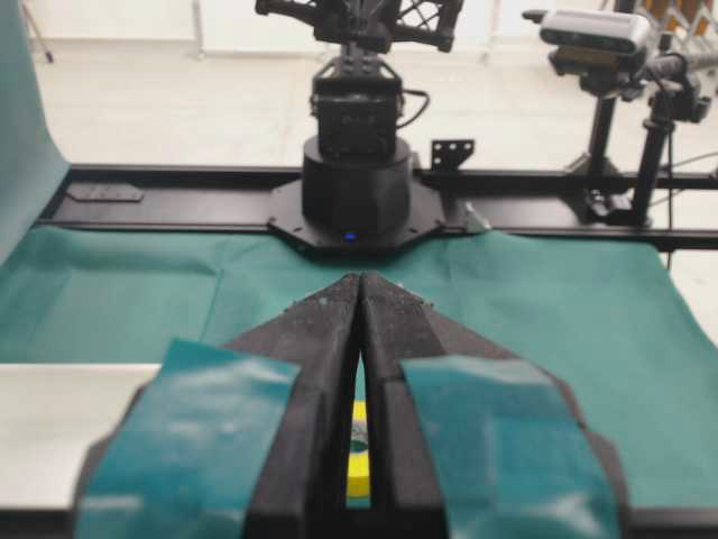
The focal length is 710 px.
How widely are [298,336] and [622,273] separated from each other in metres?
0.733

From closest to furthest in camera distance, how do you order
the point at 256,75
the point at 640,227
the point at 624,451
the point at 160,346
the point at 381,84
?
the point at 624,451
the point at 160,346
the point at 381,84
the point at 640,227
the point at 256,75

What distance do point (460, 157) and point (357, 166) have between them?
25.5 cm

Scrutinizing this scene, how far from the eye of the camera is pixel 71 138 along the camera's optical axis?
3160mm

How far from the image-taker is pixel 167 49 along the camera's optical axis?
451.7 centimetres

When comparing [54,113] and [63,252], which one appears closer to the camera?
[63,252]

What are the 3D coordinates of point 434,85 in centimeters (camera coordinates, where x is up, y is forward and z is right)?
(98.4, 393.8, 47.9)

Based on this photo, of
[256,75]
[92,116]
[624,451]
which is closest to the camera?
[624,451]

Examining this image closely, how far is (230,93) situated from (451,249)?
3.164 metres

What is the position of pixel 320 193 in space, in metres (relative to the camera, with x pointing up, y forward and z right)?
(0.079, 0.800, -0.031)

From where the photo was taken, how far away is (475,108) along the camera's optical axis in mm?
3624

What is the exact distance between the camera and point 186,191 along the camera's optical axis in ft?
3.093

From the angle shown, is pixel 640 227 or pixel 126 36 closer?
pixel 640 227

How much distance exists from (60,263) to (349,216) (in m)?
0.319

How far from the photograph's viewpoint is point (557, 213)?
0.899 m

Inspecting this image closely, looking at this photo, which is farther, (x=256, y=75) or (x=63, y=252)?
(x=256, y=75)

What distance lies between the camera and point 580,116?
354.7cm

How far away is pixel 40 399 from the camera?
1.798 ft

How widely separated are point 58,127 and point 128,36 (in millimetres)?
1426

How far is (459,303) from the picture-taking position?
0.707 metres

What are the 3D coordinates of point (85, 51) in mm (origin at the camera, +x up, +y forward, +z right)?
(1336, 4459, -1641)

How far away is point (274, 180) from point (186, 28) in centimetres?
384.6

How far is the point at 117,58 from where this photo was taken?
4.311 meters
